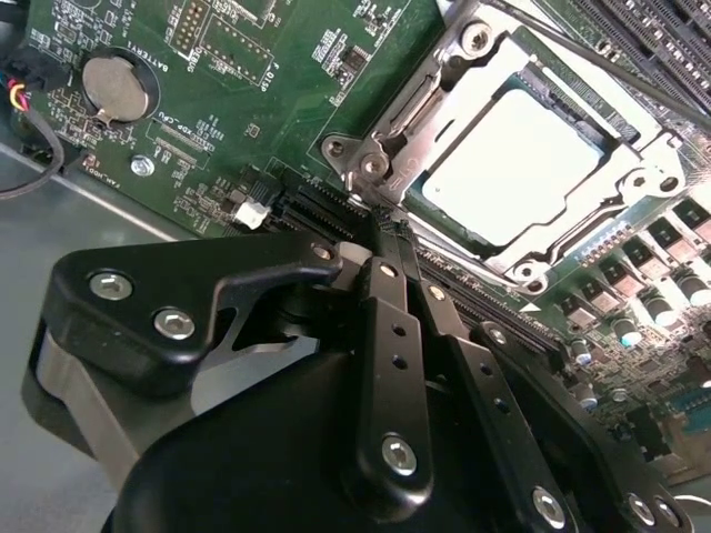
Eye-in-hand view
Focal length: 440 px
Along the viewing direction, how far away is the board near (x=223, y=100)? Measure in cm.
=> 13.9 cm
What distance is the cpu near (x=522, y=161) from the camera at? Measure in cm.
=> 13.4 cm
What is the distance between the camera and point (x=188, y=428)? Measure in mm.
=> 61 mm
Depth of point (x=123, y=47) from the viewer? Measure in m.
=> 0.132 m
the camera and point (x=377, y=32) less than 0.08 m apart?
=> no
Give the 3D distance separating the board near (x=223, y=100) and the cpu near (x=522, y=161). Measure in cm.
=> 9.5 cm
